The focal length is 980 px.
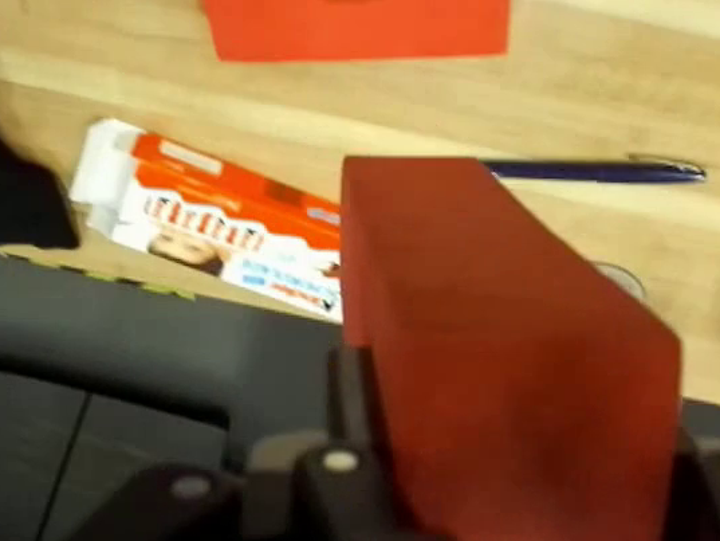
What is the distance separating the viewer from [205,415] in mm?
2757

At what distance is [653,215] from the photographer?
62.1 cm

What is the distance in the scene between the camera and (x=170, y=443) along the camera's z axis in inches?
105.08

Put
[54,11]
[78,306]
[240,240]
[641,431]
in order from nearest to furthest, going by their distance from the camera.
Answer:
[641,431]
[54,11]
[240,240]
[78,306]

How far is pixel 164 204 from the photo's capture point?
0.622 meters

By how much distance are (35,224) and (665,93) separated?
409 millimetres

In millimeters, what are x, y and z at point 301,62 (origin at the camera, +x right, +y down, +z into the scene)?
(-34, -118, 562)

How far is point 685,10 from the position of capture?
1.676 feet

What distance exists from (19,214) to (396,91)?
0.887ft

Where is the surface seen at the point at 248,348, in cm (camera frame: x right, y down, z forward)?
(-28.3, 19.8, 247.4)

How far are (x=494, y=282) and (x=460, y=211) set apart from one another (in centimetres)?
4.9

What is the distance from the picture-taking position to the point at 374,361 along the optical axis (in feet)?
0.512

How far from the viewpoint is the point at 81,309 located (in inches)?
96.72

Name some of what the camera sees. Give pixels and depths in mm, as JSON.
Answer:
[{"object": "dark pen", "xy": [595, 171], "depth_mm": 589}, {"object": "orange-and-white box", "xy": [227, 222], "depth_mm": 628}]

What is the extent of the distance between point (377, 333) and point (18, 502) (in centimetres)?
256.6

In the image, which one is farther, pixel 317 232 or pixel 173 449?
pixel 173 449

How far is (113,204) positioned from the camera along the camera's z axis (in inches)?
25.23
